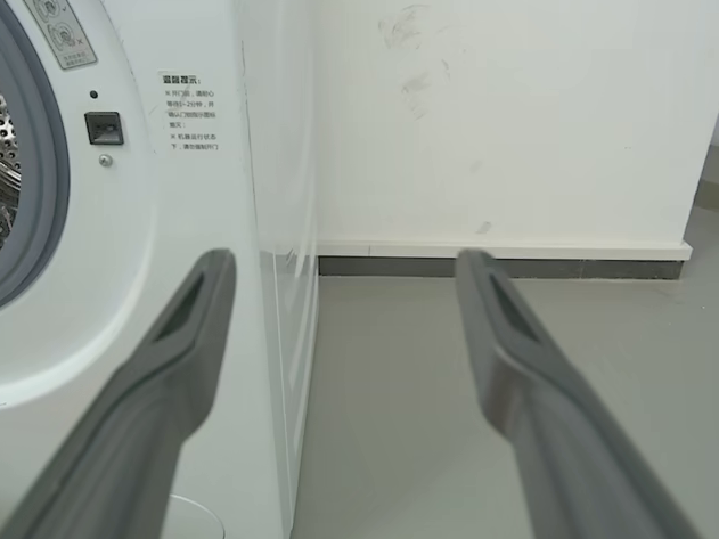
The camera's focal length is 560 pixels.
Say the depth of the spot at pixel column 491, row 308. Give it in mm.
99mm from the camera.
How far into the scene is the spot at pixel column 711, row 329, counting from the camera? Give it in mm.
The depth is 960mm.
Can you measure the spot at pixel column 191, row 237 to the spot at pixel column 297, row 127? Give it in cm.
Close to 26.6cm.
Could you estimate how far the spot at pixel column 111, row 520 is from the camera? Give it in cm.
It's roughly 6.6cm from the lens.
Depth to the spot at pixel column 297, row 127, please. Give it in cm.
Somewhere near 60.5cm.
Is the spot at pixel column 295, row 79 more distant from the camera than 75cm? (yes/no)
no
